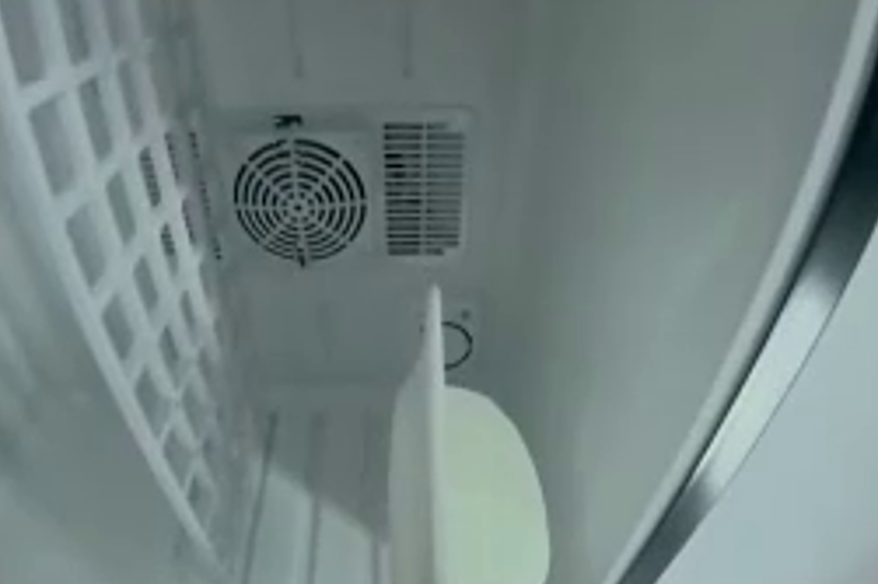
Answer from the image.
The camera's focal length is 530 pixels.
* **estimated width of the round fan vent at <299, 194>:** 0.08 meters
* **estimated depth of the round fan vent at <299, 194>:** 0.30 meters
